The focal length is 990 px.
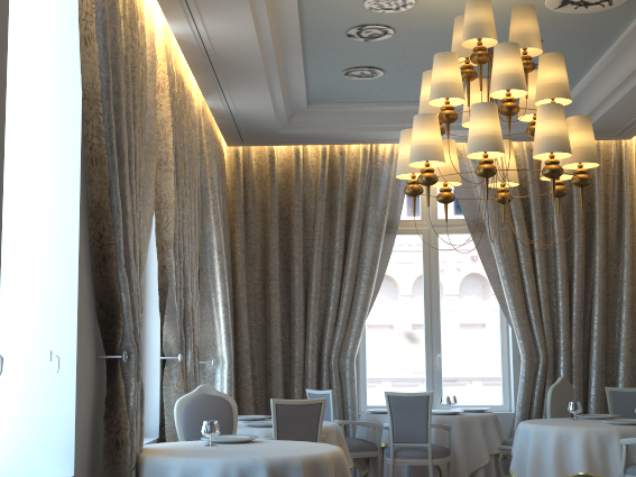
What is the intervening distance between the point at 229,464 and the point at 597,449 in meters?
3.89

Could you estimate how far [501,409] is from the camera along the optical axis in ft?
40.5

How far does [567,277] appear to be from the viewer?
12.0 metres

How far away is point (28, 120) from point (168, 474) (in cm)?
229

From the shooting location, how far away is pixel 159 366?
8.53m

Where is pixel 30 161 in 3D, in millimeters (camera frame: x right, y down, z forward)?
(-1710, -461, 5859)

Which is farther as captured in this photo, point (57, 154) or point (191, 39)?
point (191, 39)

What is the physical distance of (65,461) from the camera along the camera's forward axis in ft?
18.5

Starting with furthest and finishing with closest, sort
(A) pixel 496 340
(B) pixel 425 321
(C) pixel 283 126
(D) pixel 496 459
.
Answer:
(A) pixel 496 340 → (B) pixel 425 321 → (C) pixel 283 126 → (D) pixel 496 459

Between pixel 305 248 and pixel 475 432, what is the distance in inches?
129

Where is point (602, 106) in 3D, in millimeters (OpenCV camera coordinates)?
(3078, -1433, 10865)

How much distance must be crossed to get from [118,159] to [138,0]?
1.69m

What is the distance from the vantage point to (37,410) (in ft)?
18.6

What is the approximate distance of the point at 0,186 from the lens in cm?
441

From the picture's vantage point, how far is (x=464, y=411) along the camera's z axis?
10966 millimetres

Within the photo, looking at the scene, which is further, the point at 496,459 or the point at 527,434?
the point at 496,459

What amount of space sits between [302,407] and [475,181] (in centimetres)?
519

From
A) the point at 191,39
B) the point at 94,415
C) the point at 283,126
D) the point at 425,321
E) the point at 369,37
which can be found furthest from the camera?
the point at 425,321

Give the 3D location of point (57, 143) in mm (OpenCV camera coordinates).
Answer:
(-1552, -569, 5874)

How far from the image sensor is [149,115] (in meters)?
7.54

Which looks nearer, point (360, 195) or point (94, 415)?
point (94, 415)

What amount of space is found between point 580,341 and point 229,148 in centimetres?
488

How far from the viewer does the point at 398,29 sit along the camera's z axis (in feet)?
29.1
